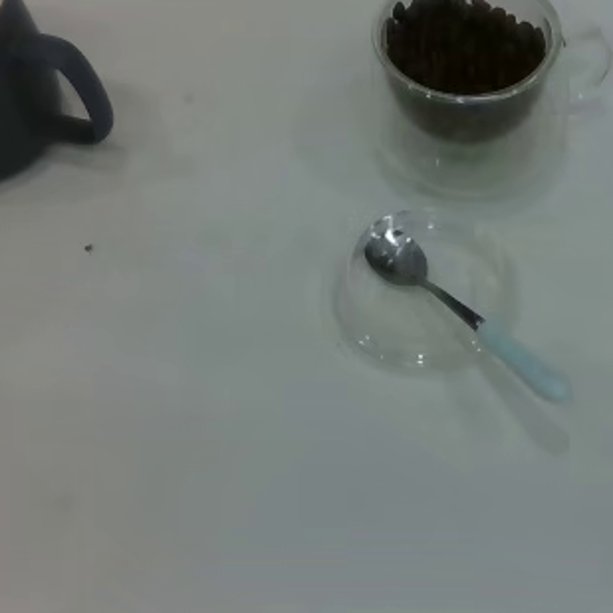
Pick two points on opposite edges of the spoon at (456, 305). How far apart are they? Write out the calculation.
Real span ~ 12.5 cm
Endpoints: (370, 236), (570, 396)
Apparent span = sqrt((570 - 370)**2 + (396 - 236)**2) = 256 px
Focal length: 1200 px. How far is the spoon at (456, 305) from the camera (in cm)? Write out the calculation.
Depth = focal length * real span / apparent span = 1200 * 12.5 / 256 = 58.6 cm
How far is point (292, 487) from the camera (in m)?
0.509
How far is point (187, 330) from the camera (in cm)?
54.7
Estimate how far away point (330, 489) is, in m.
0.509
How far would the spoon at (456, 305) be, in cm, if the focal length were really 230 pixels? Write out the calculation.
Depth = focal length * real span / apparent span = 230 * 12.5 / 256 = 11.2 cm
